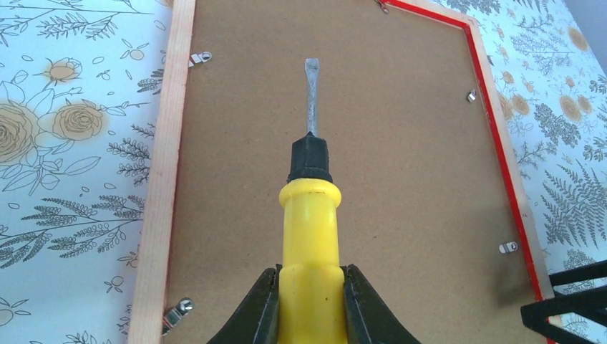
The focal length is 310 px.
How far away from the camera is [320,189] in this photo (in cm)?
9.0

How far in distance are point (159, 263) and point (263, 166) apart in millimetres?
90

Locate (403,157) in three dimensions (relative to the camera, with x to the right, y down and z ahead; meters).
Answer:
(0.087, -0.012, 0.273)

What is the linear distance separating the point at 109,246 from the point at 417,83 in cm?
29.6

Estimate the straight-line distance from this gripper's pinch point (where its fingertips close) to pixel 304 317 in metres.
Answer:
0.033

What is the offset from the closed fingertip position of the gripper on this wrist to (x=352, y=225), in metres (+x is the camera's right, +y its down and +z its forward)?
(0.034, 0.006, 0.138)

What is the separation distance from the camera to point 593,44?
53.1 centimetres

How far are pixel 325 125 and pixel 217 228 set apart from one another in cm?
11.7

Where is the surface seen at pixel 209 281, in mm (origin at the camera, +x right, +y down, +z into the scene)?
(-58, 67, 187)

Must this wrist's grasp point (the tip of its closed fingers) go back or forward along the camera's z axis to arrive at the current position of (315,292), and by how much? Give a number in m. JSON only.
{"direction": "back", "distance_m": 0.022}

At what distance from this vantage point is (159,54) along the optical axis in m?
0.236

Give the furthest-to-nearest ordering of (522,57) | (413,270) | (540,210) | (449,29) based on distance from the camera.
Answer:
(522,57) → (449,29) → (540,210) → (413,270)

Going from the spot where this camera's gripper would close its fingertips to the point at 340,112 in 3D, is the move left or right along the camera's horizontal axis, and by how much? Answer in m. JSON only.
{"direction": "right", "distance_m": 0.028}

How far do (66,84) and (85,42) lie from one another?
0.120ft

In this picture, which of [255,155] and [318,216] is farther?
[255,155]

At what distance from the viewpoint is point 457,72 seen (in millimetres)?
343

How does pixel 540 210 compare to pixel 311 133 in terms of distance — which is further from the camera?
pixel 540 210

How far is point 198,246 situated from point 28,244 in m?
0.090

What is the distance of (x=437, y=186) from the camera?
0.277 m

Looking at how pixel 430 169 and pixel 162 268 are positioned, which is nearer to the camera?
pixel 162 268

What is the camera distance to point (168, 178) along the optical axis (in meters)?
0.198

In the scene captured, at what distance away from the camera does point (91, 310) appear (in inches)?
6.73

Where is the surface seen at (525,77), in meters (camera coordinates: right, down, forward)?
(0.296, -0.125, 0.411)

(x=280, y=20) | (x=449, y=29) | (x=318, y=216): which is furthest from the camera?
(x=449, y=29)

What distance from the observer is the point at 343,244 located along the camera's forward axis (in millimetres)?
225

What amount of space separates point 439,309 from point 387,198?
0.094m

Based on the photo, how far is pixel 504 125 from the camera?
339 millimetres
